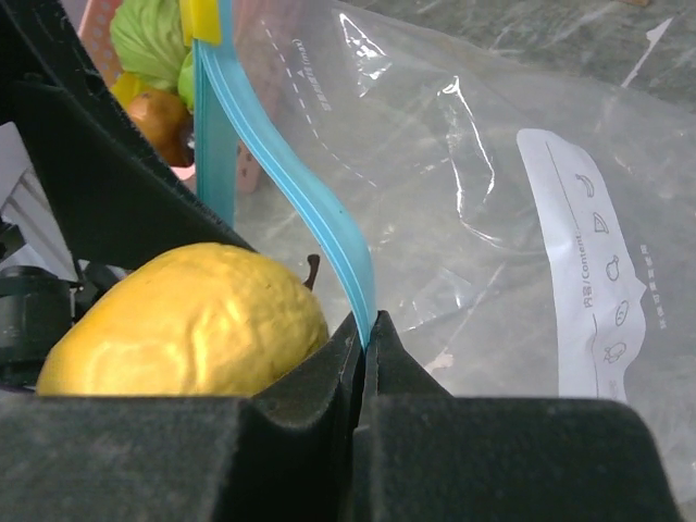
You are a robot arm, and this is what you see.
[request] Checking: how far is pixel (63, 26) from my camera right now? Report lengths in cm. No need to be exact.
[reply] 14 cm, roughly.
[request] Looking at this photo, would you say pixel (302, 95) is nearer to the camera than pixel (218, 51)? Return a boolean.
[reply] False
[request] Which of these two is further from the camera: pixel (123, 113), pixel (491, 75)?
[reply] Pixel (491, 75) is the farther one.
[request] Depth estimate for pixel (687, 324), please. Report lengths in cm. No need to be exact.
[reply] Somewhere near 28 cm.
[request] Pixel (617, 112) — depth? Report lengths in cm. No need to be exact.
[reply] I'd say 33 cm.
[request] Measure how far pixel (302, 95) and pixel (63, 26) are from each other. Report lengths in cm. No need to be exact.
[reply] roughly 31 cm
